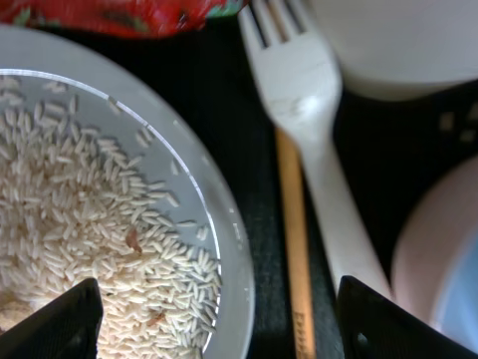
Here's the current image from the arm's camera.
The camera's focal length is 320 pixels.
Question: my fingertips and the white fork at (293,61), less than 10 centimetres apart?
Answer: Yes.

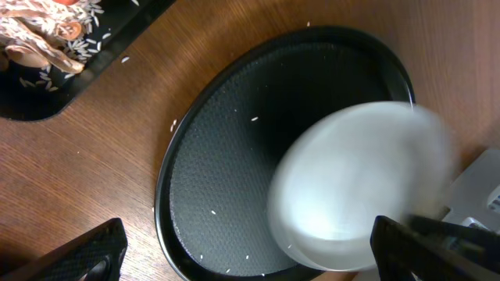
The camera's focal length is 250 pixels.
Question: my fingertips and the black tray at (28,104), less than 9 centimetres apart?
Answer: No.

